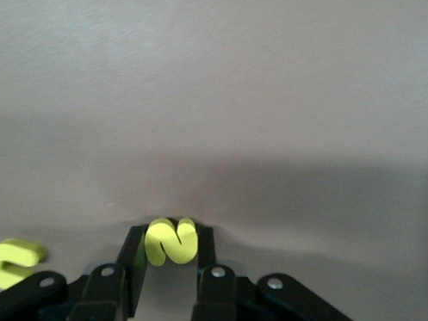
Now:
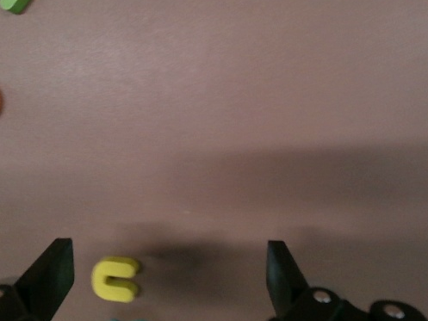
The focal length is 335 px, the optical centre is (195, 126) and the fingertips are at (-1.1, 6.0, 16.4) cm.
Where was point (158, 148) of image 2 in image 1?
[93, 126]
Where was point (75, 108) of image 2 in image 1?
[3, 59]
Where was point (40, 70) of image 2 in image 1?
out of view
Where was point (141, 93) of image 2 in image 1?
[85, 58]
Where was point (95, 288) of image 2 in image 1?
out of view
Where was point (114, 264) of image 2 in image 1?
[16, 249]
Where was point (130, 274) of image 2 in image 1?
[31, 263]
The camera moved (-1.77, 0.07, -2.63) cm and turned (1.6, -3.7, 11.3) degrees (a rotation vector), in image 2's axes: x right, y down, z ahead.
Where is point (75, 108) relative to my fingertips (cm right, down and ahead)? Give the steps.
Same point in image 1: (3, 59)
Lens distortion: small
With the camera's turn undone = (3, 59) rotated by (-1.6, 3.7, -11.3) degrees = (23, 106)
Shift in x = 23 - 75 = -52 px
Pixels from centre = 23 - 195 = -172 px
Depth = (focal length * move right - pixels from centre * move ahead) / shift = (335 * (-1.77) - (-172) * (-2.63)) / (-52) = (-592.95 - 452.36) / (-52) = -1045.31 / (-52) = 20.1 cm
Right of the camera = (x - centre x) * depth / focal length = (75 - 195) * 20.1 / 335 = -7.2 cm
Down from the camera = (y - centre y) * depth / focal length = (108 - 126) * 20.1 / 335 = -1.1 cm
From the fingertips = (right, down, depth) - fingertips = (-7.2, -1.1, 20.1) - (-1.1, 6.0, 16.4) = (-6.1, -7.1, 3.7) cm
Between the fingers? no
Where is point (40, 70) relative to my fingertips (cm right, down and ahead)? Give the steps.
Same point in image 1: out of view, so can't triangulate
Depth by eye: about 19.9 cm
Right of the camera = (x - centre x) * depth / focal length = (40 - 195) * 19.9 / 335 = -9.2 cm
Down from the camera = (y - centre y) * depth / focal length = (70 - 126) * 19.9 / 335 = -3.3 cm
From the fingertips = (right, down, depth) - fingertips = (-9.2, -3.3, 19.9) - (-1.1, 6.0, 16.4) = (-8.1, -9.3, 3.5) cm
Between the fingers? no
